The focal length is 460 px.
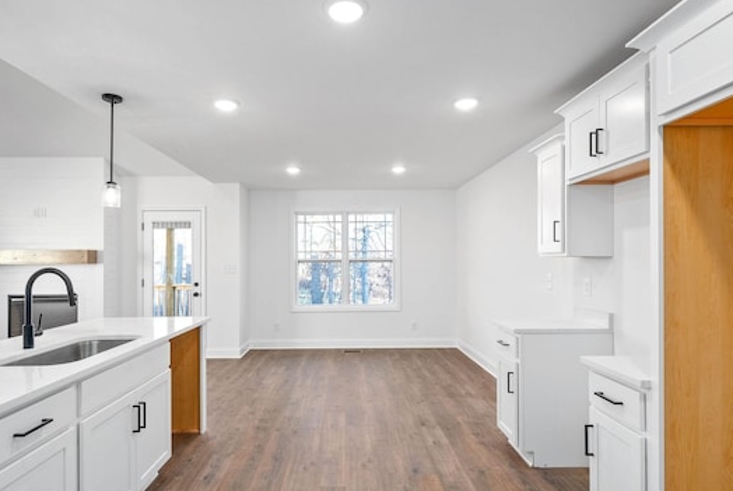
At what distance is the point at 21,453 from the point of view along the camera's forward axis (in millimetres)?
1477

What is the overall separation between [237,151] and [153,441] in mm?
2875

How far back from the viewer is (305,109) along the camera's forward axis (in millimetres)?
3304

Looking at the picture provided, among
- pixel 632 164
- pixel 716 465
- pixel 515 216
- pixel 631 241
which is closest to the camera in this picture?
pixel 716 465

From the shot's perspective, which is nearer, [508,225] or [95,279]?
[508,225]

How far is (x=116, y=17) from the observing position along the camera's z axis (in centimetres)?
202

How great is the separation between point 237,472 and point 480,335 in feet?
12.7

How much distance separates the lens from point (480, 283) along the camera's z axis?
5.95 meters

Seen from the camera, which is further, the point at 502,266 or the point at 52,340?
the point at 502,266

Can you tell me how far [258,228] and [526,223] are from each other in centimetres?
410

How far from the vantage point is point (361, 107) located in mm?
3254

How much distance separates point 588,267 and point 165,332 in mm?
2901

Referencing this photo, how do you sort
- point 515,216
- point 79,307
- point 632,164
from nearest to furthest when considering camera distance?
point 632,164, point 515,216, point 79,307

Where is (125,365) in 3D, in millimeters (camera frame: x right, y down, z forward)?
(-1218, 607, 2249)

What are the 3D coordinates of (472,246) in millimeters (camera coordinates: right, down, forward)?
(1437, 24, 6322)

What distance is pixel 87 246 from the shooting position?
589 centimetres

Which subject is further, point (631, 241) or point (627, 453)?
point (631, 241)

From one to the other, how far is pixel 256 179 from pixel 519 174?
11.0 feet

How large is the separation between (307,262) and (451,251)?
2250 mm

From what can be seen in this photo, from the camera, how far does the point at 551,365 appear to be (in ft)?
9.86

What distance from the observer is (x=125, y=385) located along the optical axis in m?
2.24

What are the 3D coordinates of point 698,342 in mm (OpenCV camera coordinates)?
(1221, 357, 1725)

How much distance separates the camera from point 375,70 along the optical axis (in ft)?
8.64
